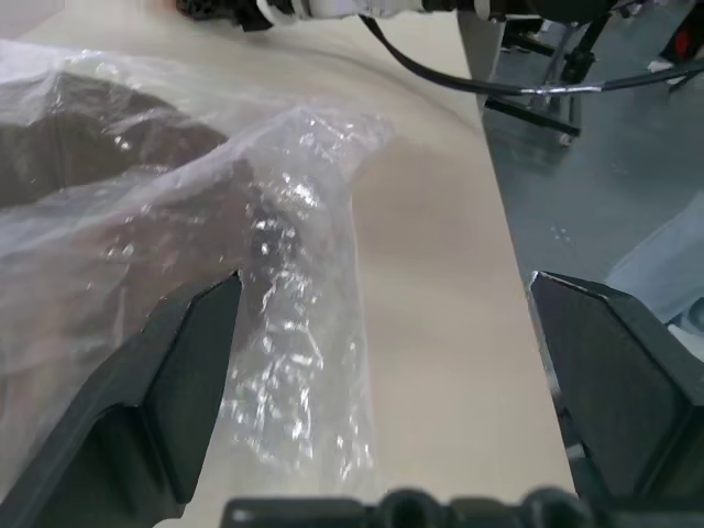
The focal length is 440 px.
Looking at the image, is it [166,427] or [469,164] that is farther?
[469,164]

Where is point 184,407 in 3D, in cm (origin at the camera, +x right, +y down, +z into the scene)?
(-2.7, 2.3, 6.9)

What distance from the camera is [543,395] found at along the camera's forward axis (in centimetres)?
18.1

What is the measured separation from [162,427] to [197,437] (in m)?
0.013

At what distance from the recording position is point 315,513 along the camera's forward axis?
2.03 inches

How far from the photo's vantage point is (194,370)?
0.073 m

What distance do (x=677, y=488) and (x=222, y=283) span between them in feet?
0.281

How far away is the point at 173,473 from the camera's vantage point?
66 mm

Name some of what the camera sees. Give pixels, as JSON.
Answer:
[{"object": "cap", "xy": [99, 143]}, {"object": "crinkled bag", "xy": [297, 253]}]

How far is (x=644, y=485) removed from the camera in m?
0.067

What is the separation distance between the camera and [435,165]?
10.60 inches

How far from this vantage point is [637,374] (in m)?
0.068

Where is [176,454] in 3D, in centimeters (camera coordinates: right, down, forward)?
(-2.7, 2.9, 6.6)

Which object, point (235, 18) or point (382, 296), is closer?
point (382, 296)

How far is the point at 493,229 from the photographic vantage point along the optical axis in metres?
0.244

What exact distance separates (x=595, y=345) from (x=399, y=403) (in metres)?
0.101

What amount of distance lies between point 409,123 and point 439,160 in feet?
0.121
